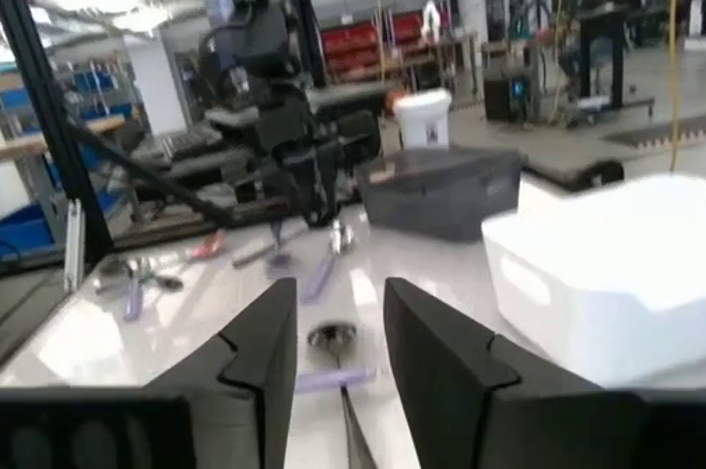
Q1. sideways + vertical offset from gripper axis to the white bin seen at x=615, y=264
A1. 27.4 centimetres right / 12.3 centimetres down

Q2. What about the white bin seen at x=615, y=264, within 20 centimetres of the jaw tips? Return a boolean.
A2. False

